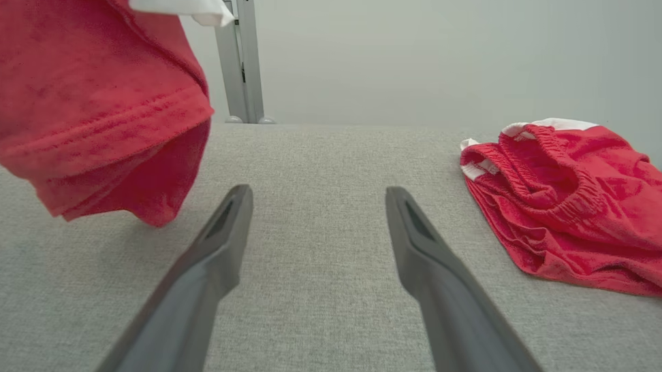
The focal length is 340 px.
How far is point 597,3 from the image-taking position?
57.7cm

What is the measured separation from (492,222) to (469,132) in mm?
166

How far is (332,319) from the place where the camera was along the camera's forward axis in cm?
19.7

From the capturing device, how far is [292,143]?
1.188 feet

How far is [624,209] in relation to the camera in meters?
0.23

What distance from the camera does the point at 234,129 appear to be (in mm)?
397

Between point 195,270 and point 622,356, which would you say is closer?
point 195,270

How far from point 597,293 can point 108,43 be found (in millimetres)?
302

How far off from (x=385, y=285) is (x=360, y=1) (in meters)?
0.53

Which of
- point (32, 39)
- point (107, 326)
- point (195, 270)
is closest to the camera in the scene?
point (195, 270)

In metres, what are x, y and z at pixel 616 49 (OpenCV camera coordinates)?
(0.525, -0.251, 0.624)

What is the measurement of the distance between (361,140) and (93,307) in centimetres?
27.8

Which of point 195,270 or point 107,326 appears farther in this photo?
point 107,326

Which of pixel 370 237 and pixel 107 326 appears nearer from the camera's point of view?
pixel 107 326

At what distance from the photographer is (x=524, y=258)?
0.23 meters

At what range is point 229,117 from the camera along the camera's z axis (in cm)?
71.3

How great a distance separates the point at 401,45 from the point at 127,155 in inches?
23.40

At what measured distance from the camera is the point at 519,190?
0.25m

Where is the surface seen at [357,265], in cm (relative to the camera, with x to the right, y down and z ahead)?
(1.7, 5.2, 22.7)

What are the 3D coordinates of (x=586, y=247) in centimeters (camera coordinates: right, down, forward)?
(17.0, 4.1, 23.4)

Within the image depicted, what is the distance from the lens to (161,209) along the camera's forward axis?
206 millimetres

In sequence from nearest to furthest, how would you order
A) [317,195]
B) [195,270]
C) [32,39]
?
[195,270]
[32,39]
[317,195]

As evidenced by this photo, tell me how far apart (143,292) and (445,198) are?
0.771 feet
